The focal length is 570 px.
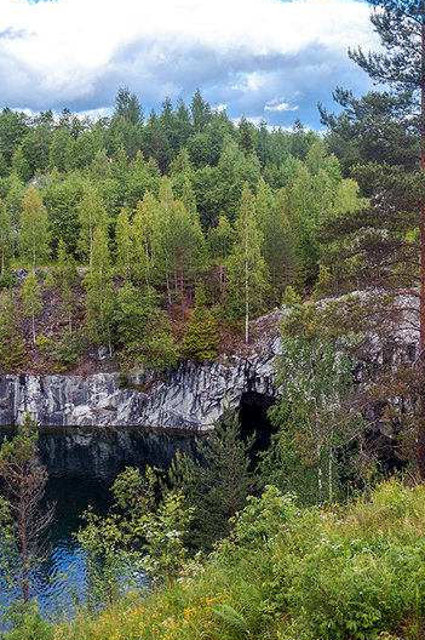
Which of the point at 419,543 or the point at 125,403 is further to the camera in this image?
the point at 125,403

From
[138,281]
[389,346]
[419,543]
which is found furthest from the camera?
[138,281]

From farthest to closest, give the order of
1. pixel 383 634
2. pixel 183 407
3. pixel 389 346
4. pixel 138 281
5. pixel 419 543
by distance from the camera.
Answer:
pixel 138 281, pixel 183 407, pixel 389 346, pixel 419 543, pixel 383 634

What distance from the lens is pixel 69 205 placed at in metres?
78.4

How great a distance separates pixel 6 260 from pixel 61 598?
196 ft

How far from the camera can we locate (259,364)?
54.7 meters

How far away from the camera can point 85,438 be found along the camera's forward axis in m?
55.3

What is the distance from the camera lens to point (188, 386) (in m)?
56.7

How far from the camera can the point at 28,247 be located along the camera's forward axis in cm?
7509

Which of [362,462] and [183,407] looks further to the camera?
[183,407]

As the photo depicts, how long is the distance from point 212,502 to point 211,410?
29165 mm

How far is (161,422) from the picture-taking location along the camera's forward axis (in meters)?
56.9

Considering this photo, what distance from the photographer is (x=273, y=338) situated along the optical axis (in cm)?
5503

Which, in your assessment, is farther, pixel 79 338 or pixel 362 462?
pixel 79 338

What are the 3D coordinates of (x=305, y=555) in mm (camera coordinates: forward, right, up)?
(6477, 1019, -2541)

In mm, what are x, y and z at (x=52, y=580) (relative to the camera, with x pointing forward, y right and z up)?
(29178, -7630, -12348)

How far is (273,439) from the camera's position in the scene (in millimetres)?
28218

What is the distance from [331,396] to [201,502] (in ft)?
24.8

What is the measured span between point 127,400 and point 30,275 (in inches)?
800

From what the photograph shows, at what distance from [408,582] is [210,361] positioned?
50741mm

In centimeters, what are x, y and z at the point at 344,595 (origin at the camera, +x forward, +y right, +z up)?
(549, 122, -251)

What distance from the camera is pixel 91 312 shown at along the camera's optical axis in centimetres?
6175

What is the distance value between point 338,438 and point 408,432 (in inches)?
273
